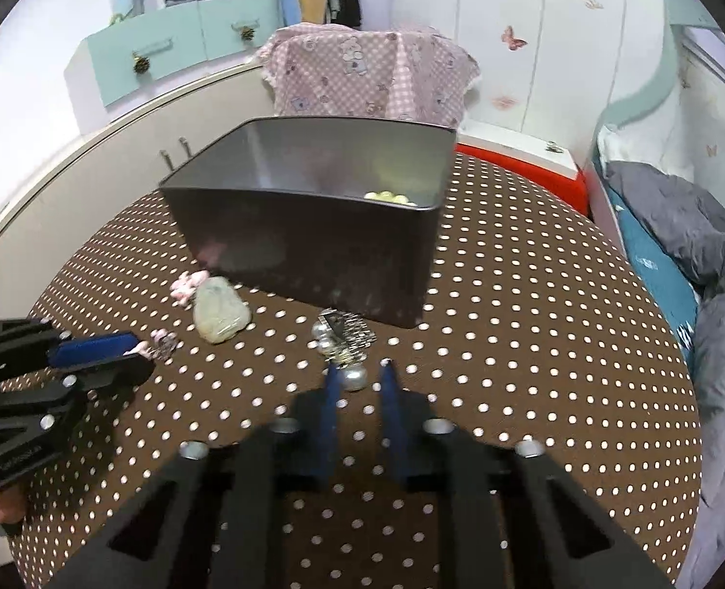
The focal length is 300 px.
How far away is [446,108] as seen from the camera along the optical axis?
39.24 inches

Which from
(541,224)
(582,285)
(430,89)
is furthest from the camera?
(430,89)

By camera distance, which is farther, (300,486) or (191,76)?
(191,76)

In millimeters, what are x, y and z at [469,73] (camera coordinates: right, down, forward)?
(472, -962, 986)

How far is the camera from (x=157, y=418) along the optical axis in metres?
0.113

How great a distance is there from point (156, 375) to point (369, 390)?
0.113 m

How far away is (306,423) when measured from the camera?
0.262ft

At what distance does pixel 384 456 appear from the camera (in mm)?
106

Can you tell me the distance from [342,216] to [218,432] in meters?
0.106

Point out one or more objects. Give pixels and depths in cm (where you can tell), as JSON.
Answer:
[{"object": "red box", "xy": [518, 166], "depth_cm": 104.4}, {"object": "pearl", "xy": [354, 377], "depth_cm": 12.3}, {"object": "grey blanket", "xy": [690, 221]}]

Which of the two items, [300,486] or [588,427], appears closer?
[300,486]

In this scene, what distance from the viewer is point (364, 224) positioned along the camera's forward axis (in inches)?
4.15

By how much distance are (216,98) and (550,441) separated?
995mm

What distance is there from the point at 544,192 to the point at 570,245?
0.071 m

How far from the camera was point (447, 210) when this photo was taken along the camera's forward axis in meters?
0.205

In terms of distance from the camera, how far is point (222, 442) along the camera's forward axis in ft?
0.357

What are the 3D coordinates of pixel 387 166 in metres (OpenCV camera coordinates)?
(0.016, -0.081, 0.178)

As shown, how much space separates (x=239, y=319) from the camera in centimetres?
14.3
